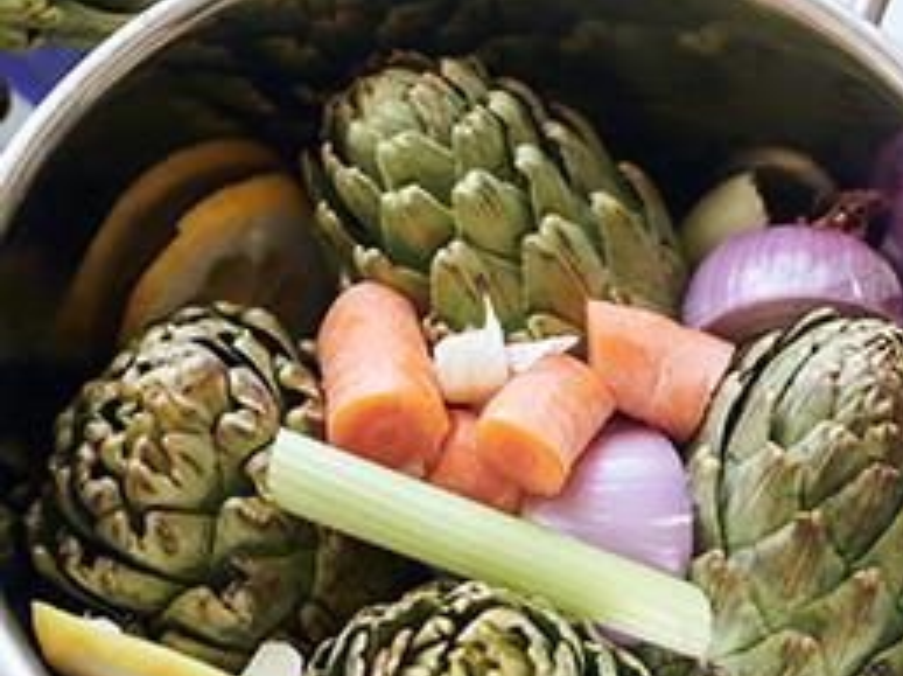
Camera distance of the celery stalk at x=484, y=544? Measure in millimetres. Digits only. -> 881
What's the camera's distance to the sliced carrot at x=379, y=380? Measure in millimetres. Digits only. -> 898
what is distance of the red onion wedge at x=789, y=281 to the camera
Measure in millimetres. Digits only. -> 933
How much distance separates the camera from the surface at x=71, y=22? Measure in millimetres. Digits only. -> 943
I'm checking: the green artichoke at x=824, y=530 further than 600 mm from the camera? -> Yes
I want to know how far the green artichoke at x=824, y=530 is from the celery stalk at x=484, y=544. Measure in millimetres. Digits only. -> 81
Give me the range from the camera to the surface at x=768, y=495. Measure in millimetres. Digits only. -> 876
